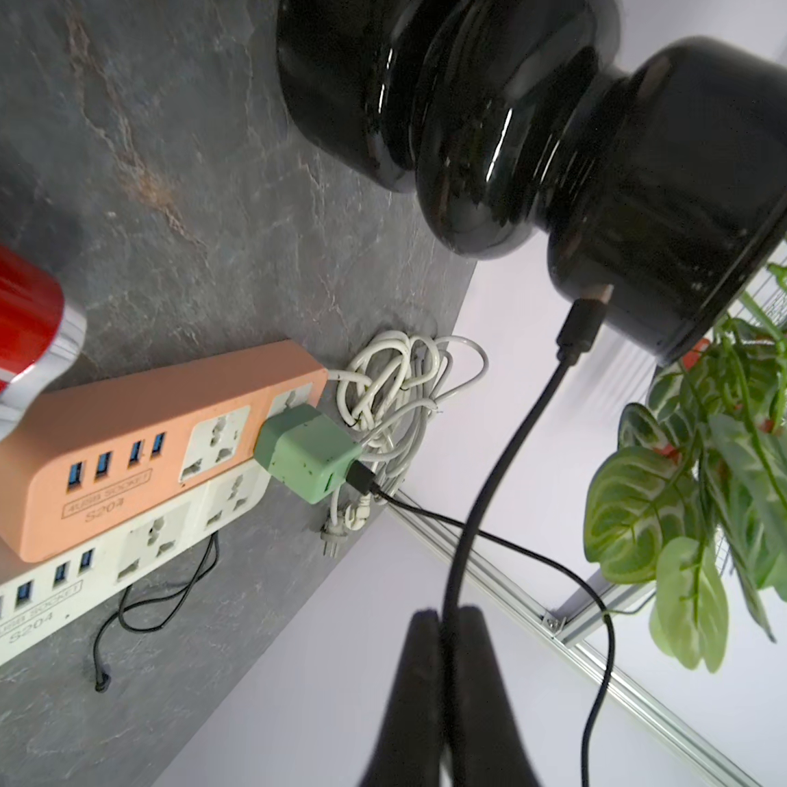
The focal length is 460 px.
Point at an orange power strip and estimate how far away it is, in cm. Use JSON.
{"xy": [109, 446], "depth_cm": 16.8}
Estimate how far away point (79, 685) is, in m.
0.29
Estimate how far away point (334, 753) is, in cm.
67.6
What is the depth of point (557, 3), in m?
0.14
